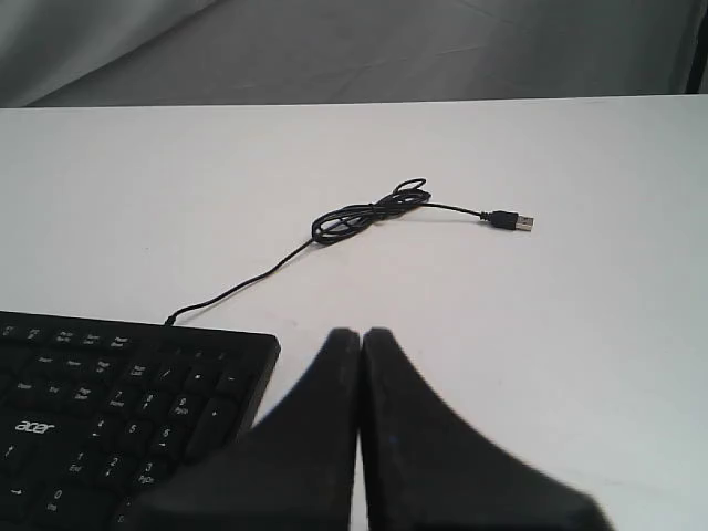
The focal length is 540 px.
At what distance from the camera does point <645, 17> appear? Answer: about 0.911 m
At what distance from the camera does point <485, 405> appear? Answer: about 0.308 m
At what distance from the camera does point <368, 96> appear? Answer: about 1.086 m
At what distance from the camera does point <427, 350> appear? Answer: about 0.345 m
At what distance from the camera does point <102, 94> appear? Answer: about 1.159 m
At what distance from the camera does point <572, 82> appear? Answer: about 1.001 m
